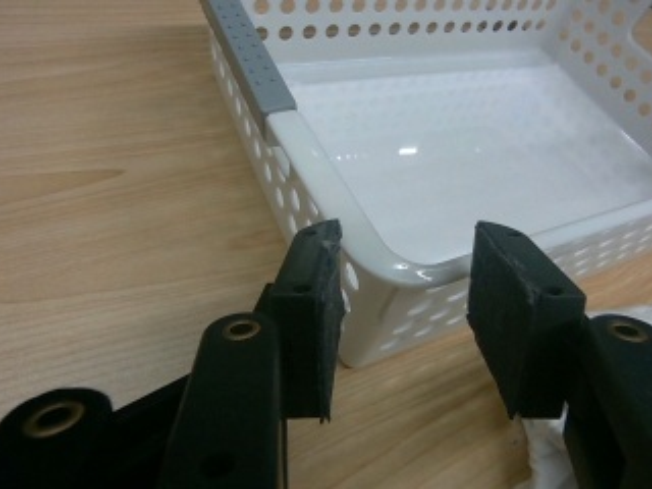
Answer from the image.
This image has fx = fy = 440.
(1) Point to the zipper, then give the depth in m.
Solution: I can't see the zipper here.
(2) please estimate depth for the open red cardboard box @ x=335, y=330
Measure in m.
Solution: I can't find the open red cardboard box in this picture.
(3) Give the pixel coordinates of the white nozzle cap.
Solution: I don't see the white nozzle cap anywhere in the frame.
